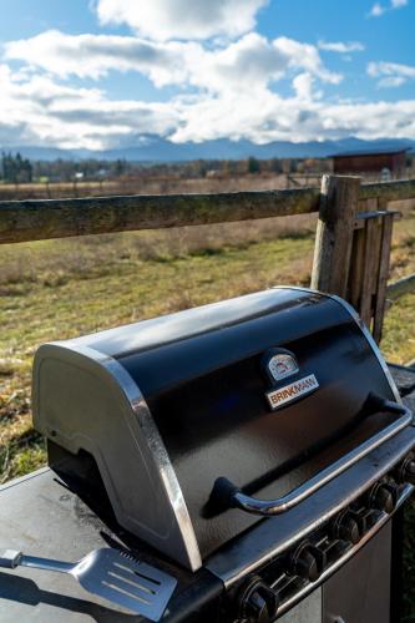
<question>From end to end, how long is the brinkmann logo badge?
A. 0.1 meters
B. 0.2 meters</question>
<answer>A.</answer>
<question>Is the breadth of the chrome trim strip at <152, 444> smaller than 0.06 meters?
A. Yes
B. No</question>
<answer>A.</answer>
